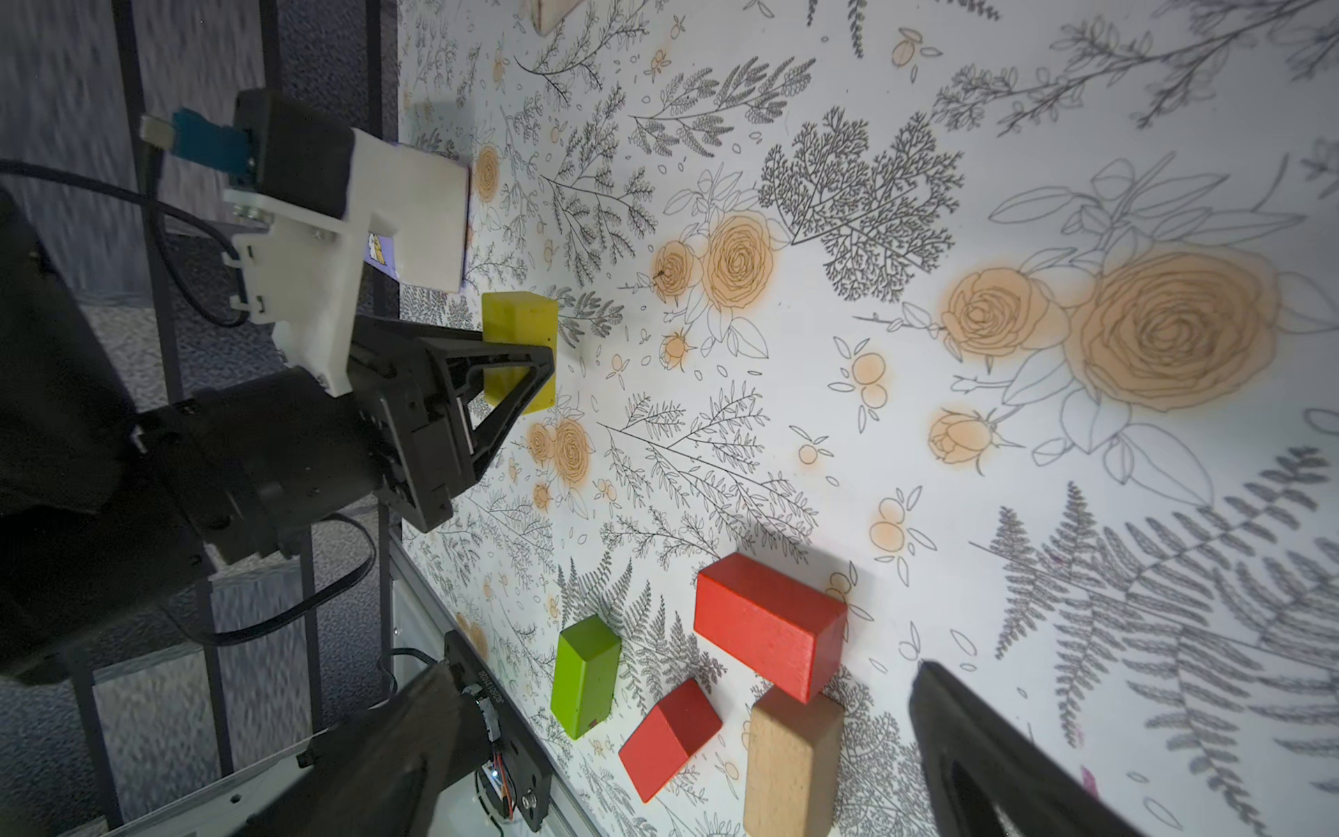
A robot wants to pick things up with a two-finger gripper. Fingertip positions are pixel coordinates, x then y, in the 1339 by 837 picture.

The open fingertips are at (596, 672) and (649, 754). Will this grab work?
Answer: No

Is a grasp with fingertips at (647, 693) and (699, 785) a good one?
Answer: Yes

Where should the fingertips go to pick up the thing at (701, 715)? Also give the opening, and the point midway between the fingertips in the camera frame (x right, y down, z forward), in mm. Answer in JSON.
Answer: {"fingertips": [[650, 690], [704, 779]], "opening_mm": 51, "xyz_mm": [0, 166, 268]}

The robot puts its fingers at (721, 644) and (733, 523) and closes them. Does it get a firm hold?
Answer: Yes

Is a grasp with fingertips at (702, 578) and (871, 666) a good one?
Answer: Yes

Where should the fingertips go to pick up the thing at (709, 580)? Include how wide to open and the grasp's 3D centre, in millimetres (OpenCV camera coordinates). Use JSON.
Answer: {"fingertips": [[706, 540], [875, 666]], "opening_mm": 89, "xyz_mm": [47, 73, 211]}

